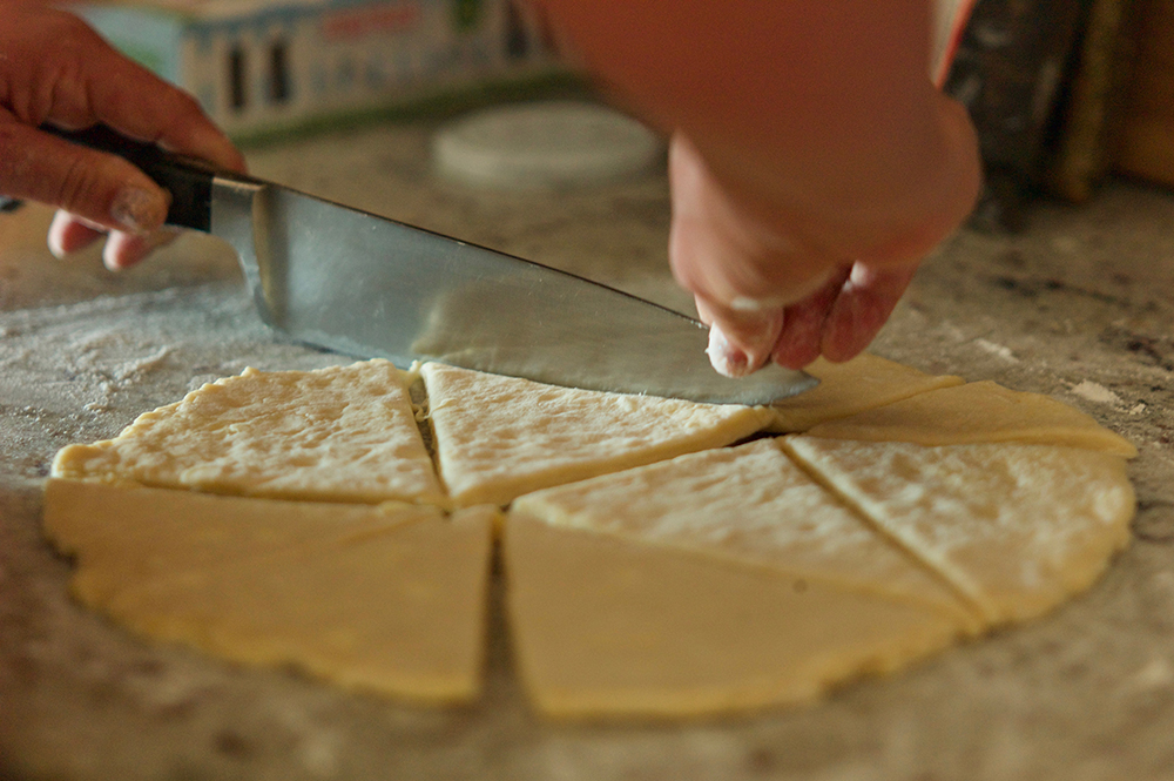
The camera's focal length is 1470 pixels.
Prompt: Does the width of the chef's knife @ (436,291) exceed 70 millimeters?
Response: No

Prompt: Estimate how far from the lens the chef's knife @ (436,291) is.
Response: Approx. 54.0 centimeters

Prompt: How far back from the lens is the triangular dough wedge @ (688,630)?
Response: Approx. 40.0 centimeters

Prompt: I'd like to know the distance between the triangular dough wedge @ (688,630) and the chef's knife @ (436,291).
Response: Approx. 19.2 centimeters

